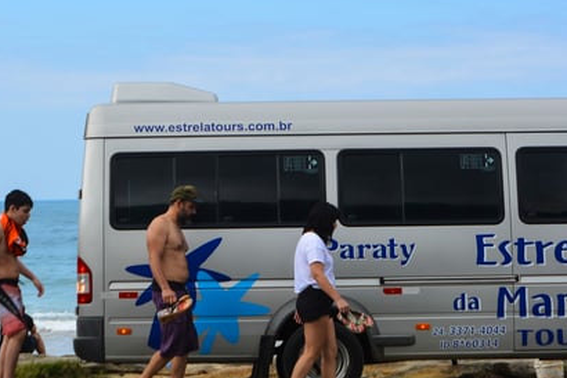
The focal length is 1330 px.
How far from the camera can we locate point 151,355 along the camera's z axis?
1202 centimetres

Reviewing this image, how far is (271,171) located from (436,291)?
72.5 inches

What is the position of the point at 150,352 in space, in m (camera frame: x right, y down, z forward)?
(-1.20, 1.46, 11.98)

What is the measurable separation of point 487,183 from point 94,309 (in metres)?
3.75

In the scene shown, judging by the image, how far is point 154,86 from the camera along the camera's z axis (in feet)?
41.2

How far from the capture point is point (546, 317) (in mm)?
12274

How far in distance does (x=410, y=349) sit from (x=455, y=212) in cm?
131

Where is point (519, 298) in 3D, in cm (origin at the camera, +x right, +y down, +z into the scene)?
(214, 99, 1222)

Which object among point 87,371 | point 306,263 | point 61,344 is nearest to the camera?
point 306,263

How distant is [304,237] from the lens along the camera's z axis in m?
11.1

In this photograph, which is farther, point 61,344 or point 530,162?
point 61,344

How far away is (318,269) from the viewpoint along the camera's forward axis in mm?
10931

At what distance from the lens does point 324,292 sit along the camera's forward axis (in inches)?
434

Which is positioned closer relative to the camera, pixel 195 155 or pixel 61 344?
pixel 195 155

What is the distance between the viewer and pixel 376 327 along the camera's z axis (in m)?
12.1

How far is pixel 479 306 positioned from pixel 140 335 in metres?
3.07

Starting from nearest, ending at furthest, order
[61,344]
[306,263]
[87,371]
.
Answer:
[306,263]
[87,371]
[61,344]

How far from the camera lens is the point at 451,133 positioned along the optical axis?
12.4 metres

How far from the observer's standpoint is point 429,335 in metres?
12.1

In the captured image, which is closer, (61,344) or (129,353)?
(129,353)

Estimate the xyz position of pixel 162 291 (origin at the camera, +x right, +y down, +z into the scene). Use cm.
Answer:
(-102, 86, 1117)

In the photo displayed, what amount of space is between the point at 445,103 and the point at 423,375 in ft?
10.7

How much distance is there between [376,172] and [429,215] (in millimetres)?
617
